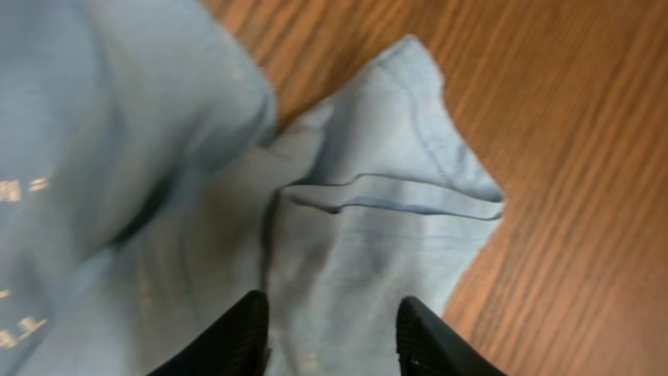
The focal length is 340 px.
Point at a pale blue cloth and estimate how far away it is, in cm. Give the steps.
Location: (191, 212)
Edge pixels: (48, 187), (497, 187)
Apparent span = 497 − 48 = 449 px
Actual span ≈ 16.2 cm
Distance = focal length × actual span / apparent span = 340 × 16.2 / 449 = 12.3 cm
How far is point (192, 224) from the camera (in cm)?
11.5
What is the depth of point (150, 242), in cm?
11.4
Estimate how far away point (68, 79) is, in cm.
10.8
